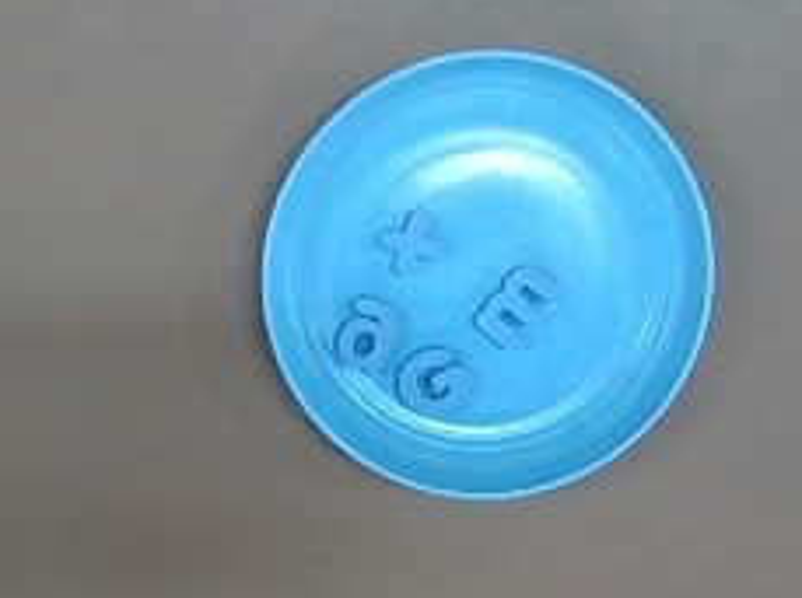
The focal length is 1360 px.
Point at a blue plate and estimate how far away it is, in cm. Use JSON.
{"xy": [492, 239], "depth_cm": 60.4}
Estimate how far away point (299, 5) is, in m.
0.59
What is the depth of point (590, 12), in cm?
58.4
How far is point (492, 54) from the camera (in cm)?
57.3
